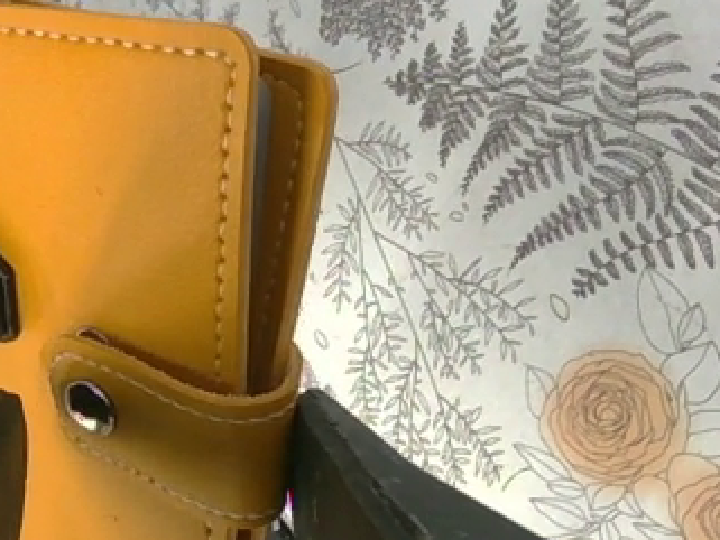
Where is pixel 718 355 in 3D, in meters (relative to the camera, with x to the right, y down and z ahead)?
(0.095, 0.023, 0.287)

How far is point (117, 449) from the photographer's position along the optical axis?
5.69 inches

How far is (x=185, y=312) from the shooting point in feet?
0.441

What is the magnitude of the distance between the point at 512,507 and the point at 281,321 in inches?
7.79

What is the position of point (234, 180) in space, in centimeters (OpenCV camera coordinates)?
(-1.6, -1.1, 12.4)

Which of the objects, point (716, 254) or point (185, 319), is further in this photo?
point (716, 254)

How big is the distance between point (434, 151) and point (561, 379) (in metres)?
0.088

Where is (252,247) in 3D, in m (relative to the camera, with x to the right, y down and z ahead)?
(-0.016, -0.003, 0.137)

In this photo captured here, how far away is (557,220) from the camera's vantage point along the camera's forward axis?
0.316 meters

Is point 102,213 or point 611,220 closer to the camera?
point 102,213

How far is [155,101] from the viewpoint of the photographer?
4.94 inches

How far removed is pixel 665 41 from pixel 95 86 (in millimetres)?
215

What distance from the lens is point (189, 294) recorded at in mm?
133

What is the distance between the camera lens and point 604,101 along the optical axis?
0.310 m

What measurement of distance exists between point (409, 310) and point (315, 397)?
204 mm

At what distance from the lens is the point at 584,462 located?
11.98 inches

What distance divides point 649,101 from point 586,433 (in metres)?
0.098

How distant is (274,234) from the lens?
136mm

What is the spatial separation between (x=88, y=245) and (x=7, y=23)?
0.034 m

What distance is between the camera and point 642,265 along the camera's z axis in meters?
0.300
